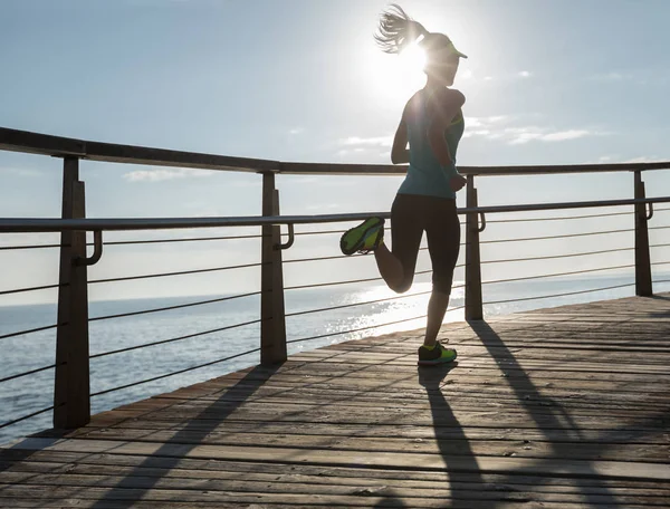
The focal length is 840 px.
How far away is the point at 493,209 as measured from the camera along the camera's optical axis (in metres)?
5.58

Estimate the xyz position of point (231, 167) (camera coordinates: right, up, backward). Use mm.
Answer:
(-498, 417, -4035)

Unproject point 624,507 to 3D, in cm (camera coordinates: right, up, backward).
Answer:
(75, -65, -216)

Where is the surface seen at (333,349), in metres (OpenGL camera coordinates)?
(-0.01, -0.56, -4.92)

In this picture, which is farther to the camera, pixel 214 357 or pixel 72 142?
pixel 214 357

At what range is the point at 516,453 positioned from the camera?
8.82 ft

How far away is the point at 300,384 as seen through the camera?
154 inches

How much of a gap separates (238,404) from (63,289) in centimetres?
87

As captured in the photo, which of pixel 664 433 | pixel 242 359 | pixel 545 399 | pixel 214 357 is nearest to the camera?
pixel 664 433

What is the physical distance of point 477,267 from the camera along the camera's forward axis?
19.2ft

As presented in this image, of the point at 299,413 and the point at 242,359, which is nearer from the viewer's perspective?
the point at 299,413

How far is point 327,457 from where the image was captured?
8.84 ft

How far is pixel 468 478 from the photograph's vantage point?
244 centimetres

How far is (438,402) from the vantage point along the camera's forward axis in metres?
3.46

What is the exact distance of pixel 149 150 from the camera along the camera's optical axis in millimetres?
3477

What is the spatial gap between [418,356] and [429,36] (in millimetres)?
1699

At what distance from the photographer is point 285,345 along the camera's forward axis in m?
4.52

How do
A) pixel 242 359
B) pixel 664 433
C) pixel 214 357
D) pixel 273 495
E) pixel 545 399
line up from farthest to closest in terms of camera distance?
pixel 242 359, pixel 214 357, pixel 545 399, pixel 664 433, pixel 273 495

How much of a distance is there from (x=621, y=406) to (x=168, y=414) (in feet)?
5.97

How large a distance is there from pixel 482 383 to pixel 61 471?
1.96 m

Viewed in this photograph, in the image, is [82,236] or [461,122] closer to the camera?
[82,236]

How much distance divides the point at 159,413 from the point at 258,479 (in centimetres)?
107

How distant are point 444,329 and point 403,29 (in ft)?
7.52
